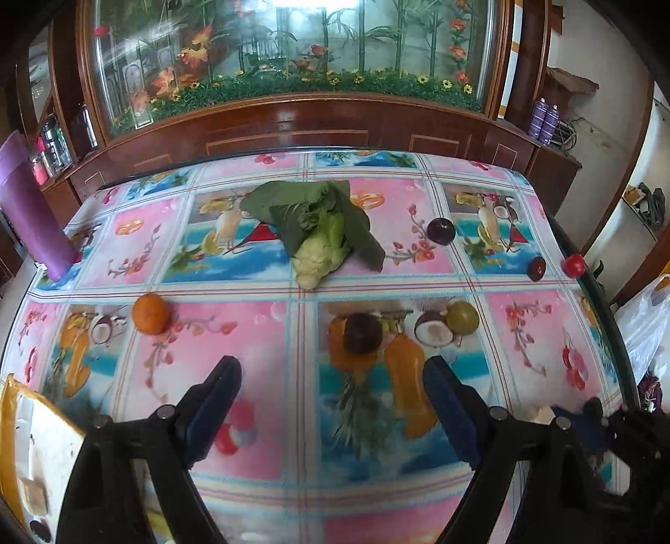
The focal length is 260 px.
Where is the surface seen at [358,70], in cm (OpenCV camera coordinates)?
(10.8, -84.9, 73.0)

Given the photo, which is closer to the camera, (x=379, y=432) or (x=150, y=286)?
(x=379, y=432)

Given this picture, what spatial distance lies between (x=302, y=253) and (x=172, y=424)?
0.139 metres

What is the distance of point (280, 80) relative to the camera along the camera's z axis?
740 millimetres

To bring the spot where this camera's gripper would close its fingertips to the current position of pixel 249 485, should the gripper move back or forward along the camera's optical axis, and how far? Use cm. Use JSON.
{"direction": "back", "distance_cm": 2.0}

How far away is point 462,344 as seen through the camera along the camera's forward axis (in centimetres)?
16.9

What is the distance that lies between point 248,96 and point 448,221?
0.984 meters

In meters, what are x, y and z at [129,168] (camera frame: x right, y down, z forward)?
(-0.964, -0.574, 0.845)

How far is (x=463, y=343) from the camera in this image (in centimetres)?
17.0

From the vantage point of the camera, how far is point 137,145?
76.6 cm

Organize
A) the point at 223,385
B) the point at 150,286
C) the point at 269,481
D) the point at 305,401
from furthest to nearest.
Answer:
the point at 150,286 > the point at 305,401 > the point at 269,481 > the point at 223,385

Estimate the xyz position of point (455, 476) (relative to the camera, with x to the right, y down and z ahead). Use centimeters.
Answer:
(7.6, 11.4, 11.2)

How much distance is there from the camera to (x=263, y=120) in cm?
82.1

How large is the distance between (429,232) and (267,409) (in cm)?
20.4

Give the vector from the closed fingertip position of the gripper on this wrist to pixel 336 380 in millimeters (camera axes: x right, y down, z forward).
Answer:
(3, 23, 24)

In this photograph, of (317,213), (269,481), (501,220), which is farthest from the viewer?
(501,220)

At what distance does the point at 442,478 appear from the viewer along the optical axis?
0.369 feet

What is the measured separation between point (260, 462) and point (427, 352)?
0.427ft

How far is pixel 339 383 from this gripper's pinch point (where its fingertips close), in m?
0.034

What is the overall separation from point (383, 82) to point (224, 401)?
3.677 feet

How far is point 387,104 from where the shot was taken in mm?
786

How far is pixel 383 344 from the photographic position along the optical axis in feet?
0.560

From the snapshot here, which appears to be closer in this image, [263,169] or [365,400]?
[365,400]

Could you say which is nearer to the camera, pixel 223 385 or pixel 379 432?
pixel 223 385

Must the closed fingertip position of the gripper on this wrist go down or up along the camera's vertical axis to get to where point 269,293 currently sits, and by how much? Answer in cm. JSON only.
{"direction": "up", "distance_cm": 3.1}

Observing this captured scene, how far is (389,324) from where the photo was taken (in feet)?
0.592

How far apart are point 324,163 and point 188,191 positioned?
0.172 meters
